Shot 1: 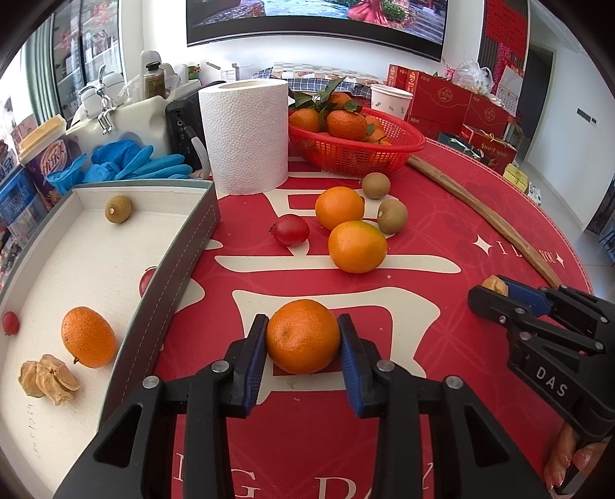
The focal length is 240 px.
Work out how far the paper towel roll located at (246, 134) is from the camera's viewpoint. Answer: Approx. 6.6 in
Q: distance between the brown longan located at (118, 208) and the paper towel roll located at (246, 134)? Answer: Approx. 5.1 in
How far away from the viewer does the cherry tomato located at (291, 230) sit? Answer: Approx. 6.1 in
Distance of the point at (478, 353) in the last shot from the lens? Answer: Approx. 4.5 in
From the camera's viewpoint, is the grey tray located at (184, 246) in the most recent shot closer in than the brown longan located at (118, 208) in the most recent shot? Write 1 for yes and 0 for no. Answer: 1
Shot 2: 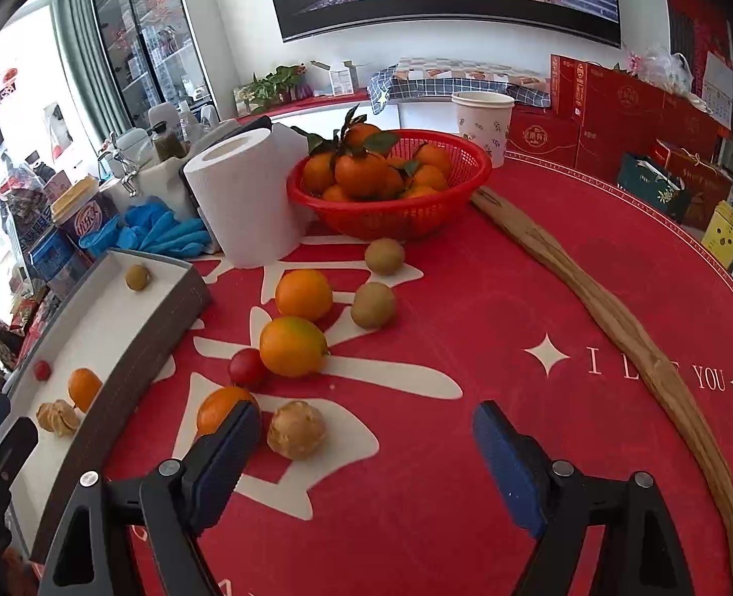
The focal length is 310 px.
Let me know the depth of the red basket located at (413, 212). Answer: Approx. 7.9 in
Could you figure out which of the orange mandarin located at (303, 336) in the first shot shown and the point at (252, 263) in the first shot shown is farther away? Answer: The point at (252, 263) in the first shot shown
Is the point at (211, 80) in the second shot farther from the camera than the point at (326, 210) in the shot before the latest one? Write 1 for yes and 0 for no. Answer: 1
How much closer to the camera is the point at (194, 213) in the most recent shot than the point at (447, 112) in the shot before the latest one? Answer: 30.1 in
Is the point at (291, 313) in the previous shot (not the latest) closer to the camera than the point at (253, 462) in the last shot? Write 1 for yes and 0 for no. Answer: 1
